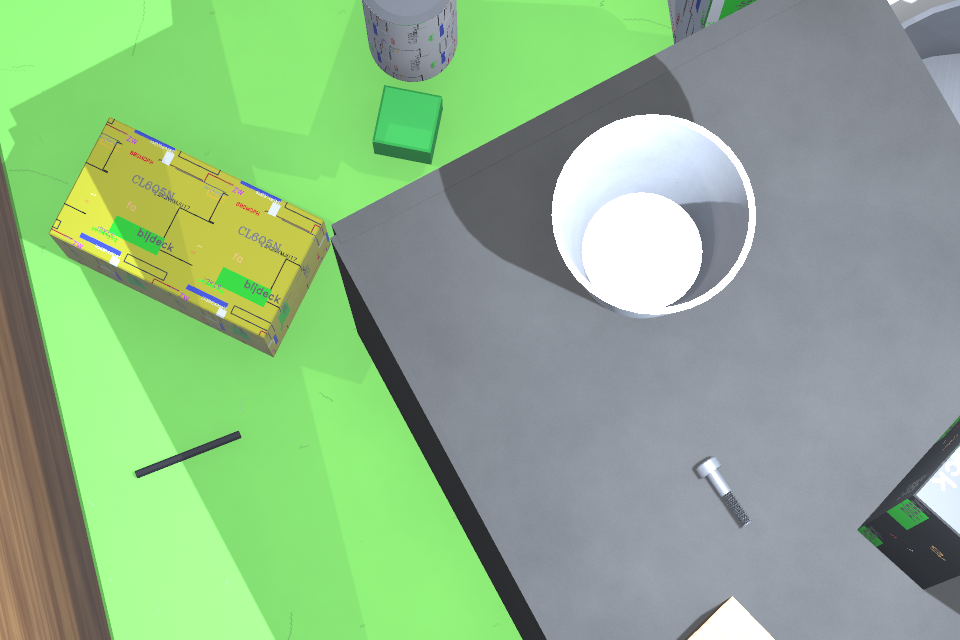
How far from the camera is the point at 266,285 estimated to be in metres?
1.52

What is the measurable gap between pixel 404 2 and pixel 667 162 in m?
0.28

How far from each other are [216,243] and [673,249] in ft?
1.08

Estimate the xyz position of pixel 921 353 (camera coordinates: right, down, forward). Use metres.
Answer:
(0.210, 0.016, 1.293)

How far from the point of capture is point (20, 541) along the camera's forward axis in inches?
57.64

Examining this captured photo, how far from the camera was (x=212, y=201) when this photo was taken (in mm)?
1528

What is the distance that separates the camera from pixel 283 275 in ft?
4.99

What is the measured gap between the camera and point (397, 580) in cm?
156.9

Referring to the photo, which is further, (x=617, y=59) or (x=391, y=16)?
(x=617, y=59)

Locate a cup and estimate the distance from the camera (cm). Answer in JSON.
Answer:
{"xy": [653, 215], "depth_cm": 130.0}

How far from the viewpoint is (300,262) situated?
1.52 meters

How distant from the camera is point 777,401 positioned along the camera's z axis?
129.0cm

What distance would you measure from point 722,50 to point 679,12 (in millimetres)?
254

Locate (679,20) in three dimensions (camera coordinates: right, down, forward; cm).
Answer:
(11.6, -17.3, 157.3)

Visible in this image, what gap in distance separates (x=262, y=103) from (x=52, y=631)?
339 mm

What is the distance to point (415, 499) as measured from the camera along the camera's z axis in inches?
62.06

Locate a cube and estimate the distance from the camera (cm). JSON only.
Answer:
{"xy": [407, 124], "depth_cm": 157.7}

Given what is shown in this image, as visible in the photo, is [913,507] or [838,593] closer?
[913,507]

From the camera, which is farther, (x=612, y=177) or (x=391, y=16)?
(x=391, y=16)
